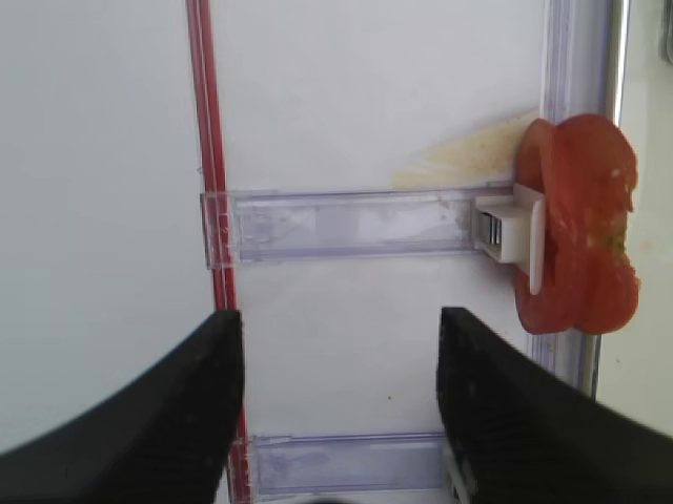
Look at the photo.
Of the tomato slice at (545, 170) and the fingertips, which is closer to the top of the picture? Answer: The tomato slice at (545, 170).
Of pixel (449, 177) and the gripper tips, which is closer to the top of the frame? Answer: Pixel (449, 177).
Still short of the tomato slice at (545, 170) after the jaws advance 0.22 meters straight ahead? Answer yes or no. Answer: No.
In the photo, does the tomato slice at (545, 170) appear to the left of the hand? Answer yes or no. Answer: No.
